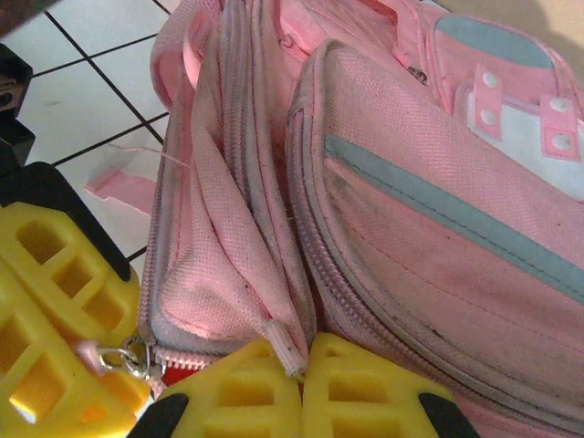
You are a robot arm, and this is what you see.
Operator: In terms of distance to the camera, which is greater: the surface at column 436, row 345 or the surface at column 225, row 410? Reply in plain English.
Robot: Looks like the surface at column 436, row 345.
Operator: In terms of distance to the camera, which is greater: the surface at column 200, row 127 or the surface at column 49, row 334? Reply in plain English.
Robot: Looks like the surface at column 200, row 127.
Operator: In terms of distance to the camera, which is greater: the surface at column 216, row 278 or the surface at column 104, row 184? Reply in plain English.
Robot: Looks like the surface at column 104, row 184.
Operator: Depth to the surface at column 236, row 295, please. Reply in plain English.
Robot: Somewhere near 82 mm.
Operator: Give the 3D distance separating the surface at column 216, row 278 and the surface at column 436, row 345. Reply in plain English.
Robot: Around 62 mm.
